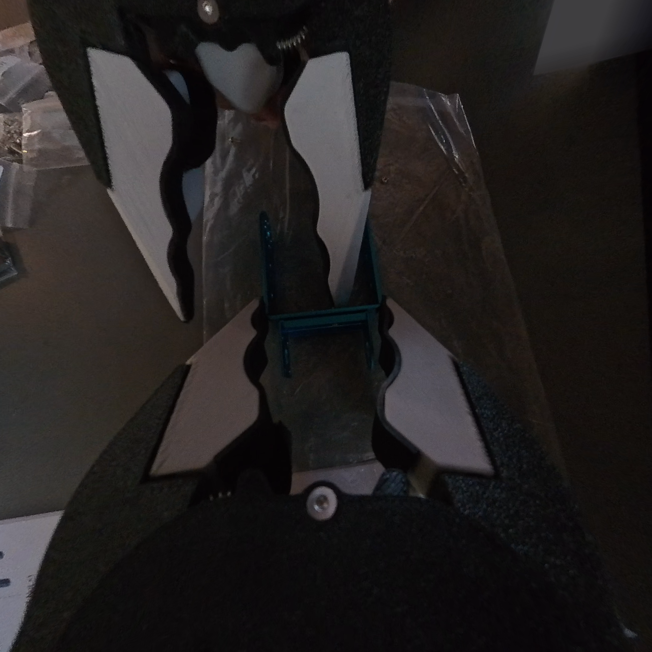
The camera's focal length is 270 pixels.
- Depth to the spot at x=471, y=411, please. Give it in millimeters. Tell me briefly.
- The spot at x=471, y=411 sits 74 millimeters from the camera.
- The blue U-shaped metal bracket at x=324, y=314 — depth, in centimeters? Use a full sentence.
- From the viewpoint of this photo, the blue U-shaped metal bracket at x=324, y=314 is 13.0 centimeters away.
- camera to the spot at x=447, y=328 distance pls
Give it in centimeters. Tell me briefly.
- The spot at x=447, y=328 sits 15.2 centimeters from the camera.
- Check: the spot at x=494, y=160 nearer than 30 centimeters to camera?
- yes
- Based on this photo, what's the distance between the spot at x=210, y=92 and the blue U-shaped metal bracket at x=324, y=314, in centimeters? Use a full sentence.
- The distance of the spot at x=210, y=92 from the blue U-shaped metal bracket at x=324, y=314 is about 10.7 centimeters.
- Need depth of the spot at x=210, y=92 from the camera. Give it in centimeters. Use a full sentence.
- Relative to the camera, the spot at x=210, y=92 sits at a depth of 11.7 centimeters.
